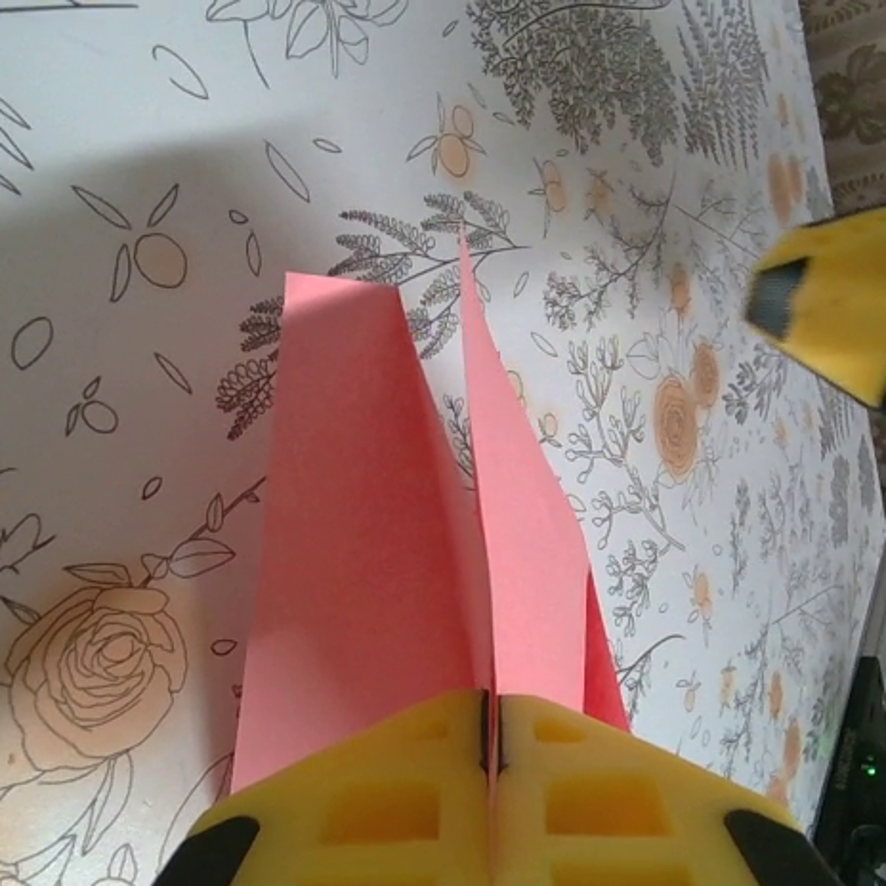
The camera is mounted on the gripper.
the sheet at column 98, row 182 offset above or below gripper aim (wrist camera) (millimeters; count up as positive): 61
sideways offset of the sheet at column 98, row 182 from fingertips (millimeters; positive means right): -61
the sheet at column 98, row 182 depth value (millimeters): 115
